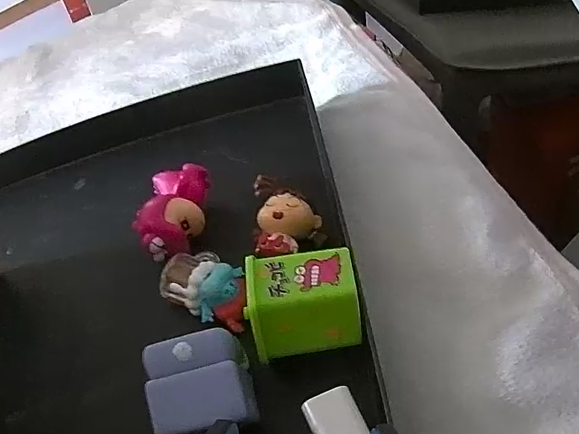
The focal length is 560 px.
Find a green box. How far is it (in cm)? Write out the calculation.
Location: (304, 302)
Endpoints: (244, 311), (359, 297)
Apparent size = sqrt((359 - 244)**2 + (311 - 297)**2) = 116 px
True size ~ 5.1 cm
Distance from the camera = focal length * true size / apparent size = 560 * 5.1 / 116 = 24.6 cm
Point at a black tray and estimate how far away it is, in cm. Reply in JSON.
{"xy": [141, 138], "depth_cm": 41.4}
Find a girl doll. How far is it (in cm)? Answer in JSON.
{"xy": [286, 220], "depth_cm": 29.9}
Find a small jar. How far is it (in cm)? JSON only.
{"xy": [208, 287], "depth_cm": 28.8}
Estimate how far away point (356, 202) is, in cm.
32.7
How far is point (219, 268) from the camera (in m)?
0.29
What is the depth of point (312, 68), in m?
0.44
